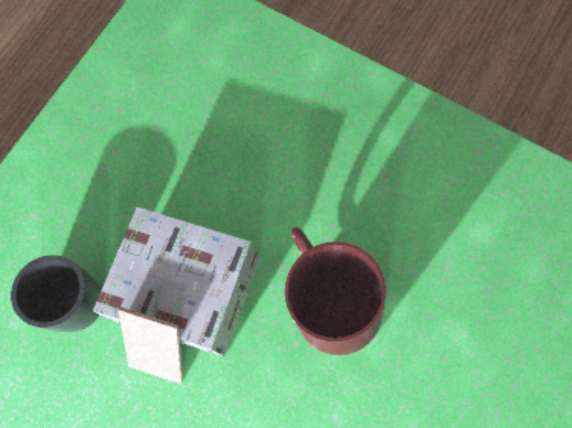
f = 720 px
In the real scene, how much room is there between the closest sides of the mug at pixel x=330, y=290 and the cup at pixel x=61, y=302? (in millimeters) 193 mm
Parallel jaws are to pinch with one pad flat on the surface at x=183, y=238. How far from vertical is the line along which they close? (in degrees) 0 deg
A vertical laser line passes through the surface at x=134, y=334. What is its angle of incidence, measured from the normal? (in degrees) 62 deg
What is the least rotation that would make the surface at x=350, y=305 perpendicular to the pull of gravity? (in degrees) 0 deg
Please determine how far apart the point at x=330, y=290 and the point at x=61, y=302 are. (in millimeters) 274 mm
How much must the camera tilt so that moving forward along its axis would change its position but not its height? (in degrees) 72 deg
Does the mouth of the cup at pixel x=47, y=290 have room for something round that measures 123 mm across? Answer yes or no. no
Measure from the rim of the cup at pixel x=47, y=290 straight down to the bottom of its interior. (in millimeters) 62 mm
